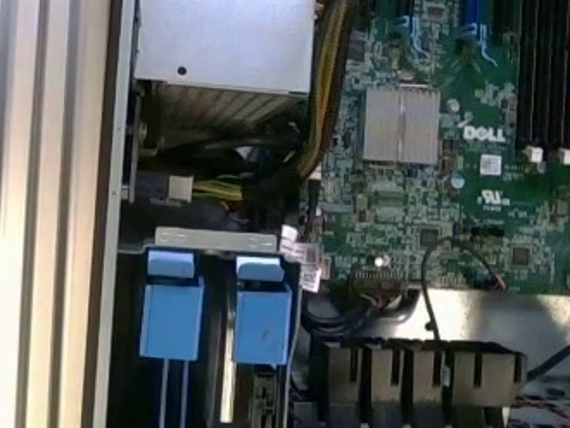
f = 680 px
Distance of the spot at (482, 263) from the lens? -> That's 15.6 inches.
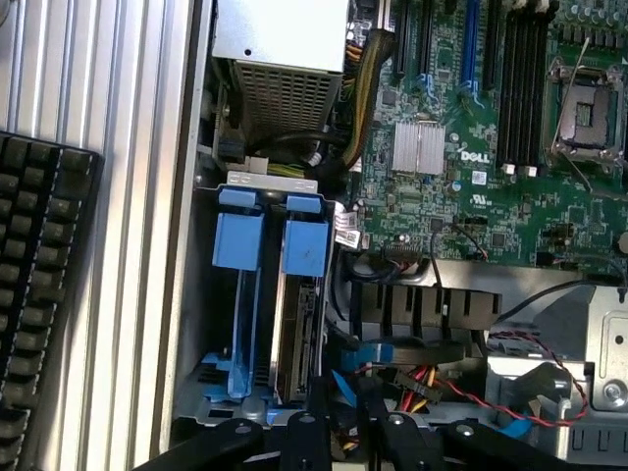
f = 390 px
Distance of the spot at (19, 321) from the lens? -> That's 11.5 inches.
